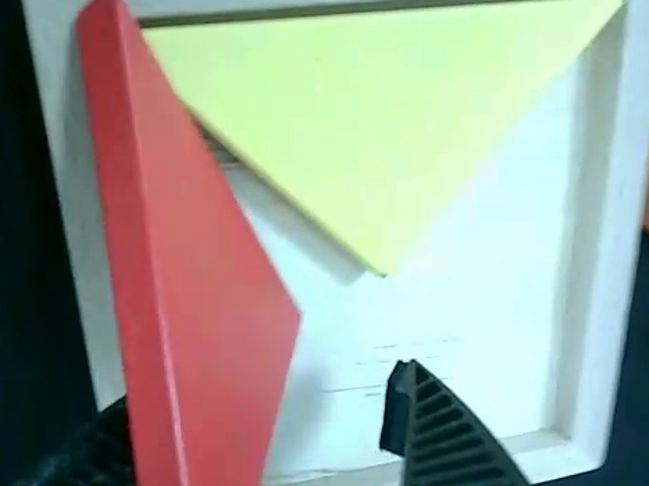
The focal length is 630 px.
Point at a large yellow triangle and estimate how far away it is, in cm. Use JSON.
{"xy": [363, 113], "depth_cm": 12.2}
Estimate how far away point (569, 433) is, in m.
0.171
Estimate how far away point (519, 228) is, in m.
0.146
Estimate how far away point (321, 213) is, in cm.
12.6
